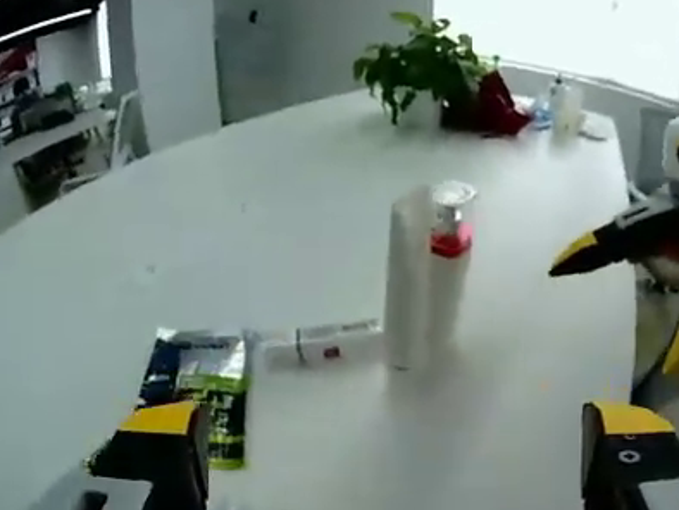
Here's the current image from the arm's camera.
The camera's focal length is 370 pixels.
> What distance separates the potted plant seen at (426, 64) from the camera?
0.852 meters
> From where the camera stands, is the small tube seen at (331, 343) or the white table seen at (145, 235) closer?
the small tube
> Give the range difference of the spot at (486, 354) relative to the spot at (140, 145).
-2.126 meters
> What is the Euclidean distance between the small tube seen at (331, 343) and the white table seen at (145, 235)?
0.424 meters
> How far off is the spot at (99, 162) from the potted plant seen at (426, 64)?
2.741 meters
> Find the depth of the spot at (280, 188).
0.685 meters
